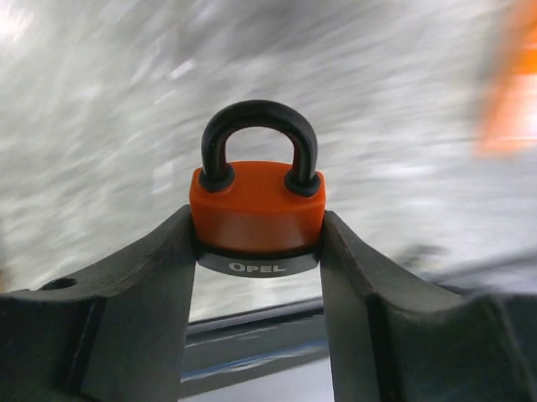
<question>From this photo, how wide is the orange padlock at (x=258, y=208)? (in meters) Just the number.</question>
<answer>0.043</answer>
